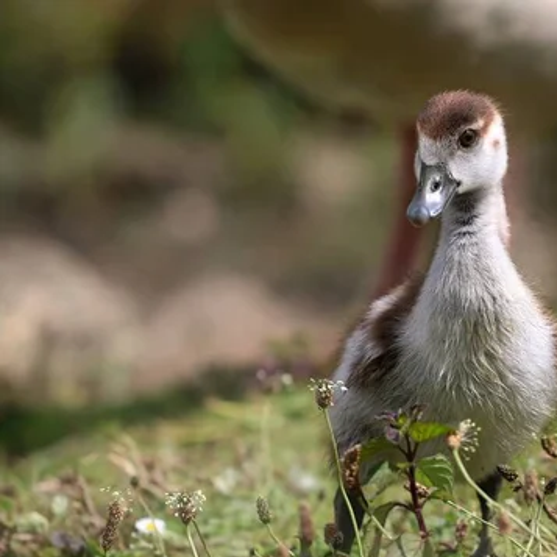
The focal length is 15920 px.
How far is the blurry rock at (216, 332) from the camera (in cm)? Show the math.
Edges: (135, 362), (297, 321)
Actual size ≈ 10.5 cm
Apparent size = √((297 − 135)² + (362 − 321)²) = 167 px
Depth = focal length × actual size / apparent size = 15920 × 10.5 / 167 = 1001.0 cm
